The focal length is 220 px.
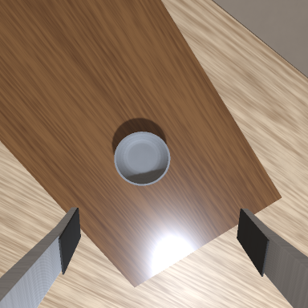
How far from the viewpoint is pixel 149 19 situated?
299mm

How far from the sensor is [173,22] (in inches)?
11.92

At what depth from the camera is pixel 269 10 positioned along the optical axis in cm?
92.9

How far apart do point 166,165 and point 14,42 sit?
27.7cm

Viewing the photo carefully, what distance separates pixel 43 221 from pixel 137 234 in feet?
0.53

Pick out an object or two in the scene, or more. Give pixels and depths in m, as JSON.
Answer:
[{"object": "bowl", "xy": [142, 158], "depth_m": 0.344}]

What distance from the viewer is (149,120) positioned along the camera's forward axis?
33.4cm

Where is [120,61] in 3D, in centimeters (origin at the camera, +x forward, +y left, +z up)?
(31.0, 4.9, 13.2)

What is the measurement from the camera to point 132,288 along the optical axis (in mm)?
411

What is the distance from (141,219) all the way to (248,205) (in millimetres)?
183

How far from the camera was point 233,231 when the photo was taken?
394mm

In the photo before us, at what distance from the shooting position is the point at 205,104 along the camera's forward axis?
0.33 meters

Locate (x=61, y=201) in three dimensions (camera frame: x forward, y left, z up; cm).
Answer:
(35.6, 15.5, -7.8)

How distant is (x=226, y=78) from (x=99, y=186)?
0.26 m

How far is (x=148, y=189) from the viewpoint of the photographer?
362mm
